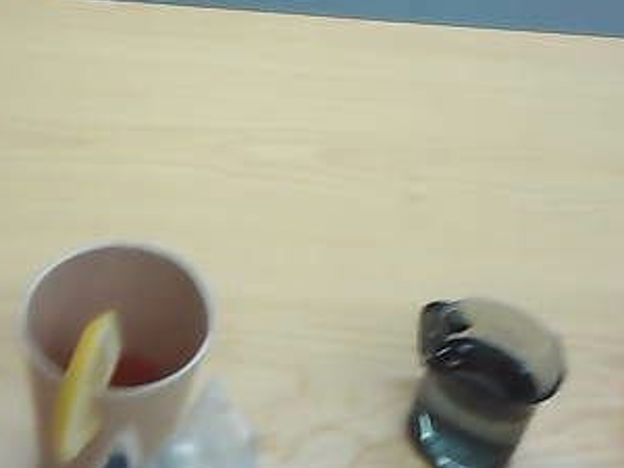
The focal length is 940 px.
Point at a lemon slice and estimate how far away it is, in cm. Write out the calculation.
Location: (96, 352)
Edge pixels: (63, 463), (106, 313)
Apparent span = √((106 − 63)² + (463 − 313)²) = 156 px
Real span ≈ 5.0 cm
Depth = focal length × real span ÷ apparent span = 940 × 5.0 ÷ 156 = 30.1 cm
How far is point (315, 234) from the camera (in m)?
0.553
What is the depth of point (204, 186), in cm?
57.5
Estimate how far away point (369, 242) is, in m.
0.554
